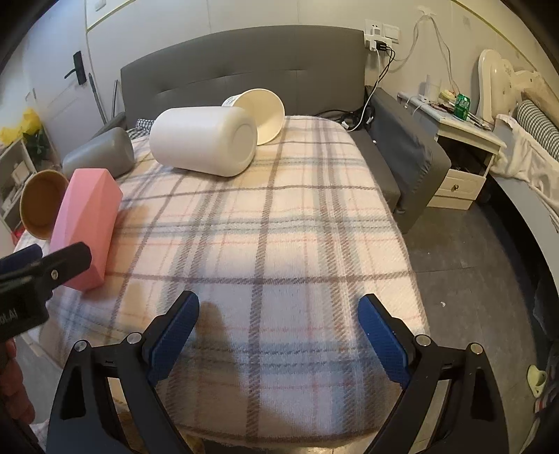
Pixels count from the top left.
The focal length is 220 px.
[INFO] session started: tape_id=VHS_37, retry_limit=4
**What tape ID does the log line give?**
VHS_37

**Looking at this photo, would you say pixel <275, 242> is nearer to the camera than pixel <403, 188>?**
yep

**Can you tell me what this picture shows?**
Black gripper fingers reach over a table with a plaid cloth, with several cup-like objects and a pink object toward the far and left sides, and grey upholstered furniture behind.

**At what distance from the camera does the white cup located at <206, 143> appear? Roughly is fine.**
7 inches

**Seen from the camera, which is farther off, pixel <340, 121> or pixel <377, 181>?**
pixel <340, 121>

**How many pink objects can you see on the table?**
There is one pink object.

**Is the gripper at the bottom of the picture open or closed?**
It is open.

